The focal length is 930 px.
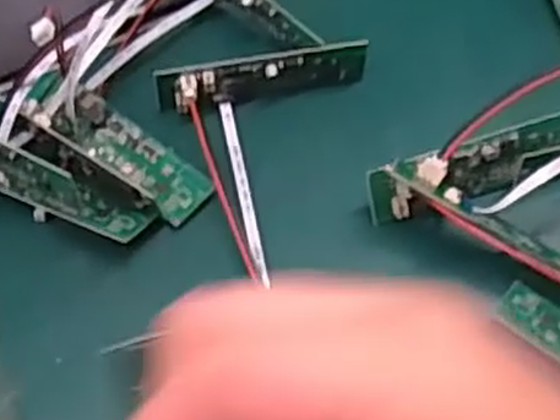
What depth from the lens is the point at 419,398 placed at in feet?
0.482

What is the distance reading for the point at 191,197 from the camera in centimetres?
34.7

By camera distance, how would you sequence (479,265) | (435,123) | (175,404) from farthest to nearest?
1. (435,123)
2. (479,265)
3. (175,404)

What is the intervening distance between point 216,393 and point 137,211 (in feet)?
0.617

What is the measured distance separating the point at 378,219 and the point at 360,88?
0.063 metres

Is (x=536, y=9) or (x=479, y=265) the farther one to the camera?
(x=536, y=9)

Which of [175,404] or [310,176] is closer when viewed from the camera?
[175,404]

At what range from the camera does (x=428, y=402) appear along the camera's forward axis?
0.483ft

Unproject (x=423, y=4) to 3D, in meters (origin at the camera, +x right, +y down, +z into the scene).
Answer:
(0.060, -0.087, 0.403)

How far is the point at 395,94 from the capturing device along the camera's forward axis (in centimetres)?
37.8

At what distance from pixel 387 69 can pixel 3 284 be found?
176mm

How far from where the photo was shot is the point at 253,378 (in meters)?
0.152

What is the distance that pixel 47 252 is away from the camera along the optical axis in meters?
0.341

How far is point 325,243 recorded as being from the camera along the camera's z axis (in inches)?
13.38

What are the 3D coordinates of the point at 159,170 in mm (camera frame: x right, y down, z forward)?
(-46, -15, 353)

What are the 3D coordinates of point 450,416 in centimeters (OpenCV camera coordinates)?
(2.7, 3.3, 14.8)

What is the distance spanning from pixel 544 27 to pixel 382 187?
0.113 meters

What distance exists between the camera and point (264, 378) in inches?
5.95

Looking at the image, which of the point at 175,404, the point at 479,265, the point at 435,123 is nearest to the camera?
the point at 175,404

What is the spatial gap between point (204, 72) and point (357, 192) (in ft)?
0.245

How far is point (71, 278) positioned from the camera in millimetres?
339

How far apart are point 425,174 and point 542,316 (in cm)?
6.2
